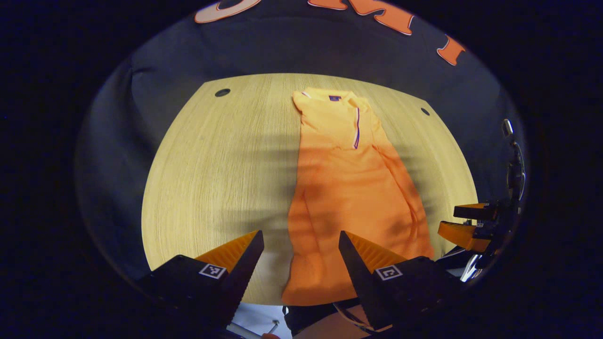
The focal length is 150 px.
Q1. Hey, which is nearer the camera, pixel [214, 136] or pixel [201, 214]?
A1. pixel [201, 214]

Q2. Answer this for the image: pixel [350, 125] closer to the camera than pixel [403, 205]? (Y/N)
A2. N

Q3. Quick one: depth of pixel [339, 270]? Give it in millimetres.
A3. 197 mm

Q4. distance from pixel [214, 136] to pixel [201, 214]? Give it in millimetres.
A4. 217 mm

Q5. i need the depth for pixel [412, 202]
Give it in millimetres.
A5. 257 mm

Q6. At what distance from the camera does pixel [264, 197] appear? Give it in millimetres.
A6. 260 mm

